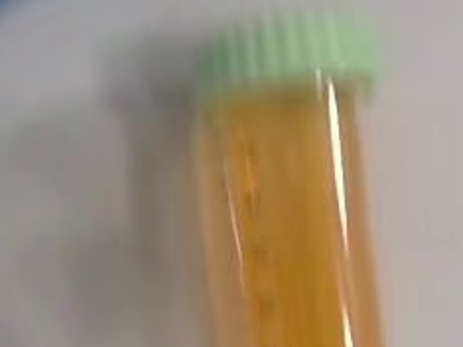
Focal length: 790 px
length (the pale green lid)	3.2 centimetres
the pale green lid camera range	13.8 centimetres
